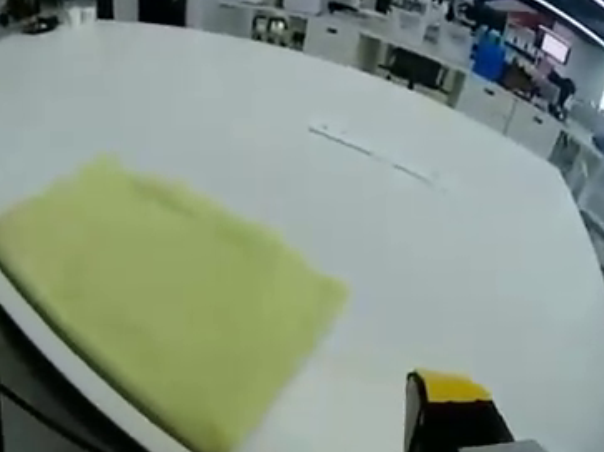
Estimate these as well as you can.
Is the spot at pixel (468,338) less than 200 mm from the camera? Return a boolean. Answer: false
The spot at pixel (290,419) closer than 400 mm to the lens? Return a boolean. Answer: true
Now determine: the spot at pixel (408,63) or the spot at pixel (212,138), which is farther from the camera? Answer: spot at pixel (408,63)
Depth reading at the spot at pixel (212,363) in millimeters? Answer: 261
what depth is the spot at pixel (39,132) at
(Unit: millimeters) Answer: 471
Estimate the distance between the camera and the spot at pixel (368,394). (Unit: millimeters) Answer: 282
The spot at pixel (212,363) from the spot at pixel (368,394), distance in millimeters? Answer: 139
